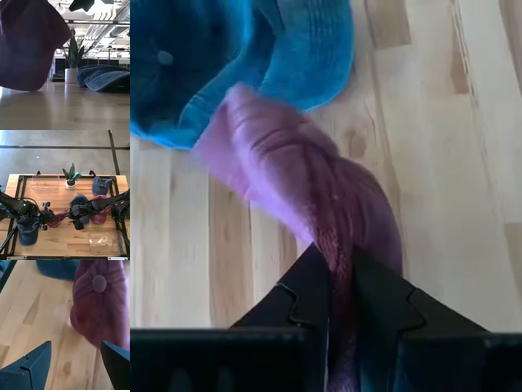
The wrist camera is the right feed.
Quick sanity check: the spot at pixel (437, 255) more than 30in out from the camera? Reply YES or NO.
Answer: NO
Quick sanity check: the spot at pixel (280, 40) more than 8in out from the camera? Reply YES or NO.
Answer: YES
Quick sanity check: the spot at pixel (474, 164) more than 6in out from the camera? Reply YES or NO.
Answer: YES
Quick sanity check: the spot at pixel (492, 296) more than 6in out from the camera? Reply YES or NO.
Answer: YES
Quick sanity check: the spot at pixel (143, 97) more than 20in out from the camera? Reply YES or NO.
Answer: NO
Quick sanity check: the spot at pixel (132, 309) more than 6in out from the camera? Reply YES or NO.
Answer: YES
Distance of the spot at pixel (153, 242) from camera < 9in? Reply YES or NO.
Answer: NO
